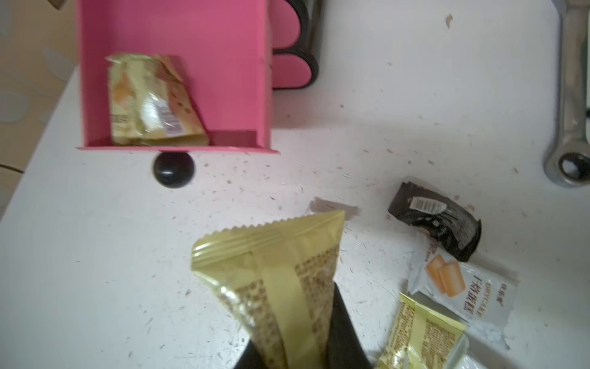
is the camera less than 10cm away from the yellow packet at (281, 280)
A) No
B) Yes
Answer:
B
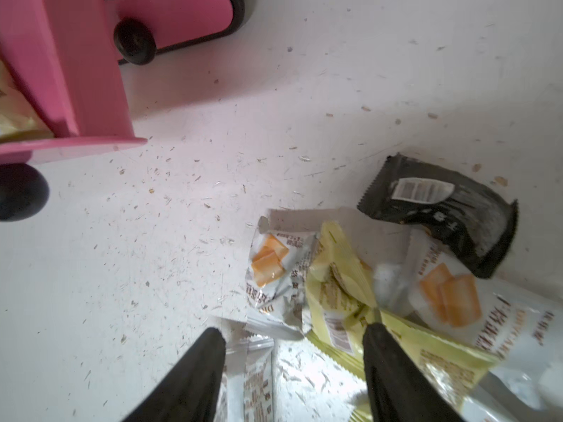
is the camera less than 26cm away from the yellow-green cookie packet at (341, 293)
A) No
B) Yes
Answer:
B
